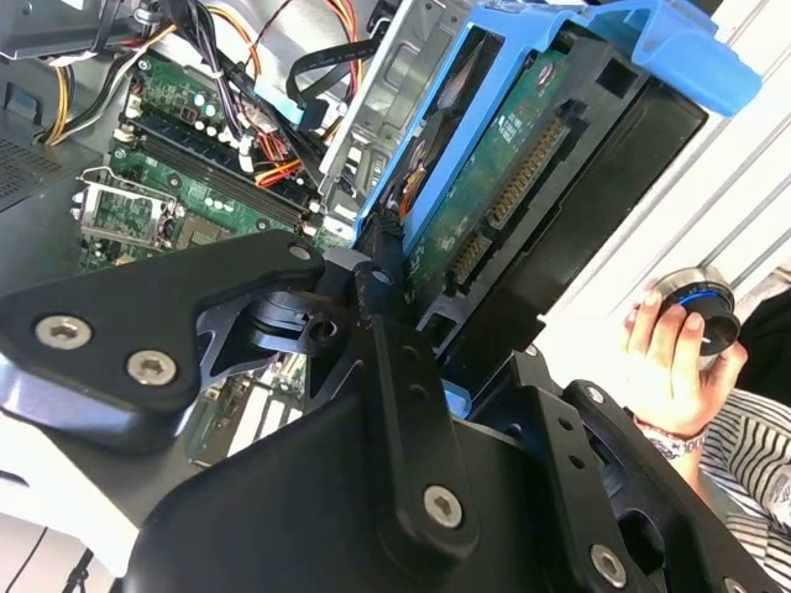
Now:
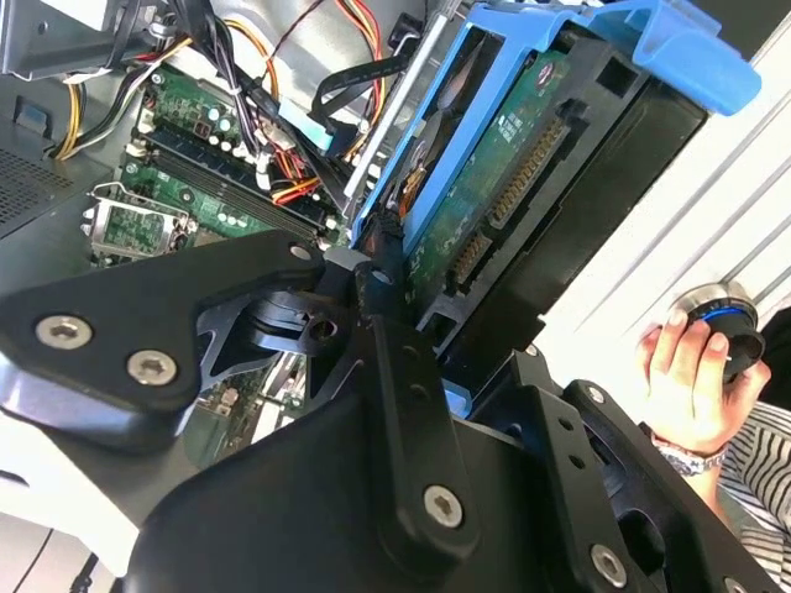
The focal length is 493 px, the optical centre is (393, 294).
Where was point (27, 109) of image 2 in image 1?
[18, 95]
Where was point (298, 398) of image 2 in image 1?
[286, 382]
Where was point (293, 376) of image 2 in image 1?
[281, 360]
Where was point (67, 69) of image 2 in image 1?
[53, 51]
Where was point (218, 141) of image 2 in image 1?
[203, 126]
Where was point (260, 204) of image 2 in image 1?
[244, 188]
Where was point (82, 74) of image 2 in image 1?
[68, 57]
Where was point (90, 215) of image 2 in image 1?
[80, 199]
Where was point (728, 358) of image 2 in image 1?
[705, 340]
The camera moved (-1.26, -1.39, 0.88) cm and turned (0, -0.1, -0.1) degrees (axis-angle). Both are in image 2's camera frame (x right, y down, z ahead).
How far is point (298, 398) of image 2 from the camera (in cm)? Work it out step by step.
In image 1: (286, 382)
Lens distortion: small
Without the rotation = (286, 382) rotated by (0, 0.1, 0.1) degrees = (287, 382)
Disparity in y = 382 - 398 = -16 px
Pixels from centre = 382 - 294 = 88 px
Depth = (focal length · move down - pixels from centre · move ahead) / disparity = (493 · (-1.39) - 88 · 0.88) / (-16) = (-685.27 - 77.44) / (-16) = -762.71 / (-16) = 47.7 cm
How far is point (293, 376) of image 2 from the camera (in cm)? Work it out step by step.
In image 1: (281, 360)
Lens distortion: small
Without the rotation = (281, 360) rotated by (0, 0.1, 0.1) degrees = (282, 360)
Disparity in y = 360 - 376 = -16 px
Pixels from centre = 360 - 294 = 66 px
Depth = (focal length · move down - pixels from centre · move ahead) / disparity = (493 · (-1.39) - 66 · 0.88) / (-16) = (-685.27 - 58.08) / (-16) = -743.35 / (-16) = 46.5 cm
